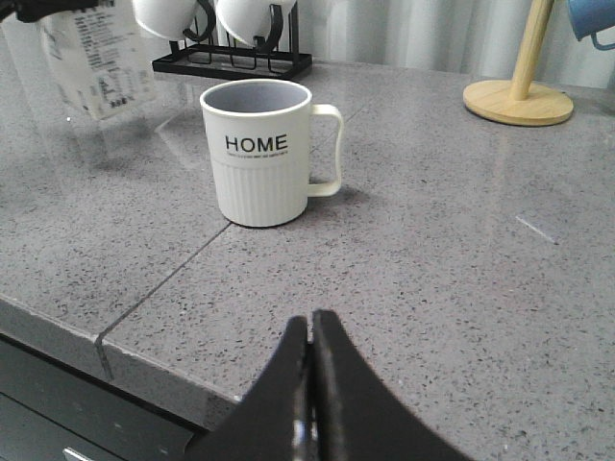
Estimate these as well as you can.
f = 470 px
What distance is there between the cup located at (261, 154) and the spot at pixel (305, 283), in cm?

9.7 centimetres

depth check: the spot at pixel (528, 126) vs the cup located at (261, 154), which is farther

the spot at pixel (528, 126)

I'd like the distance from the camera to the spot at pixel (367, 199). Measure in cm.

41.6 centimetres

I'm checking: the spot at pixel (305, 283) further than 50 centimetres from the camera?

no

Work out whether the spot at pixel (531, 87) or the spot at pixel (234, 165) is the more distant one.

the spot at pixel (531, 87)

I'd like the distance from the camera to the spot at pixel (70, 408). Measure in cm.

34.6 centimetres

